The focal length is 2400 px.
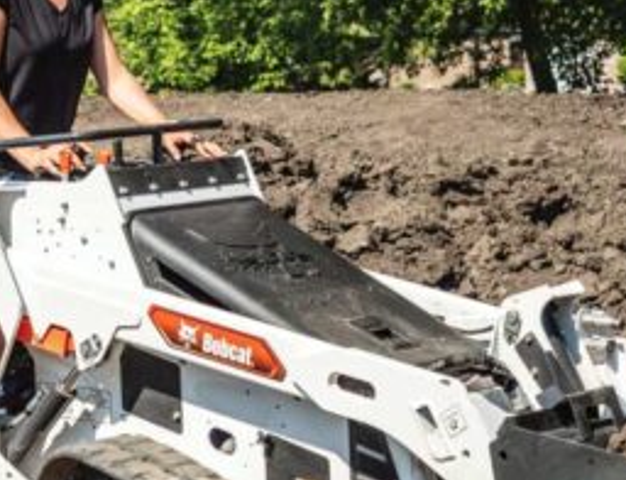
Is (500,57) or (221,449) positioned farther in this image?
(500,57)

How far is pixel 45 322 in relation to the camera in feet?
22.1

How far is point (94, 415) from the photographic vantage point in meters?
6.74

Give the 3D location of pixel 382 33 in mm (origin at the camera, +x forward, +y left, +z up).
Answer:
(19706, -570, 1683)

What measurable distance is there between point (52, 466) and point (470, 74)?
1411 centimetres

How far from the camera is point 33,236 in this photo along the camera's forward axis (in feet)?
22.4

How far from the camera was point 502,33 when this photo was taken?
2001 centimetres

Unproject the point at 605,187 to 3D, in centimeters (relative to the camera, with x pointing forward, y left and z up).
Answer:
(1227, -149, 27)

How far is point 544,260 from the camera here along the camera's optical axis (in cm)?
1183

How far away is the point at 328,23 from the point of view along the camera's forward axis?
1967cm

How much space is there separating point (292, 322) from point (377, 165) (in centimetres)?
644

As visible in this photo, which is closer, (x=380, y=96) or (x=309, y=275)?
(x=309, y=275)

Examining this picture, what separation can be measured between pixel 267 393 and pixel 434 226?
5.88 meters

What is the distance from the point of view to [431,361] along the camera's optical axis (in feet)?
20.3

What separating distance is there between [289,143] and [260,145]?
19 centimetres

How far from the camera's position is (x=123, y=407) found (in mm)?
6688

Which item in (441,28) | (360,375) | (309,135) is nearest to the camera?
(360,375)

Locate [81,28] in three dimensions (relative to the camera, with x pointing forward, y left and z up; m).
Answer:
(7.37, 0.70, 0.64)

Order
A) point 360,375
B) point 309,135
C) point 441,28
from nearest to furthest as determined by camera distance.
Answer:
point 360,375 < point 309,135 < point 441,28

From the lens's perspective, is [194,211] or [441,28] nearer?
[194,211]

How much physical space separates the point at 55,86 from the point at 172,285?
1010 mm

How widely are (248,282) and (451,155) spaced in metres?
6.37

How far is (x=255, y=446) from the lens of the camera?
639cm
